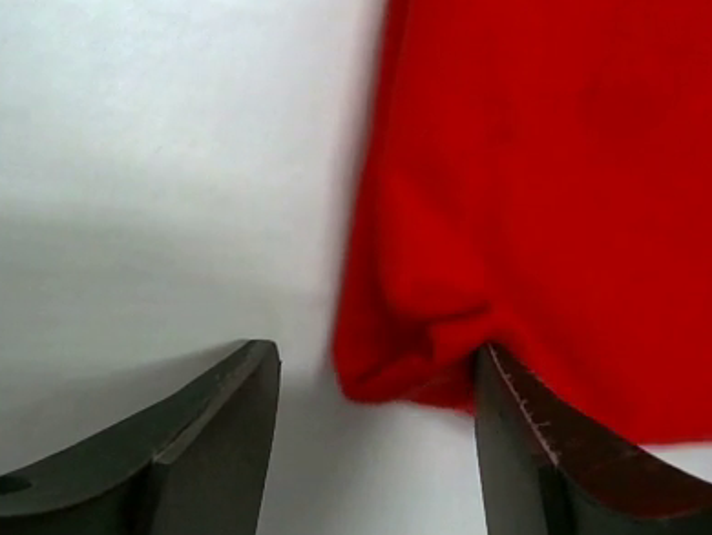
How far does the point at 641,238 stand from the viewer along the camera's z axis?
0.188 m

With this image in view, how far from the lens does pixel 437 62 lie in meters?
0.148

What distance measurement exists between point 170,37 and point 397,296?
0.218 feet

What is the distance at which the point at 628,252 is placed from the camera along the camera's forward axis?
186mm

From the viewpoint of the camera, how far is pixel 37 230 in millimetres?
127

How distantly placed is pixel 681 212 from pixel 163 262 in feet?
0.457

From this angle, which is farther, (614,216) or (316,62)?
(614,216)

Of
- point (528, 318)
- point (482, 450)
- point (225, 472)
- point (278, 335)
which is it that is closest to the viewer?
point (225, 472)

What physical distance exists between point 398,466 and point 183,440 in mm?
92

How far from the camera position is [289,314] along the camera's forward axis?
0.153 metres

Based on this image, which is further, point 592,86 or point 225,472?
point 592,86

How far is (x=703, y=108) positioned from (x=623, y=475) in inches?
5.73

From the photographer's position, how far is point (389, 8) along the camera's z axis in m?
0.149

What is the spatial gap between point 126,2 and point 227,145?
0.030 meters

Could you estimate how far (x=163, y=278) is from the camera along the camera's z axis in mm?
139

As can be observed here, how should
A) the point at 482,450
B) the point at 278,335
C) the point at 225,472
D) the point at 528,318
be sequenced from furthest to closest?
the point at 528,318
the point at 278,335
the point at 482,450
the point at 225,472

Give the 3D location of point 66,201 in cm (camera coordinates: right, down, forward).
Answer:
(-5.0, -1.1, 12.8)

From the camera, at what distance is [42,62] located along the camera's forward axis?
0.122m

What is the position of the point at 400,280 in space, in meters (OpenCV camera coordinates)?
(0.010, 0.003, 0.151)

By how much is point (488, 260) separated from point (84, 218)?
0.281ft

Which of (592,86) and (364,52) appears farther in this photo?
(592,86)

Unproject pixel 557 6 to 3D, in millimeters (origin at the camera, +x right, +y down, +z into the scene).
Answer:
(46, -60, 162)

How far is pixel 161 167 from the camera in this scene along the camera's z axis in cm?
13.5
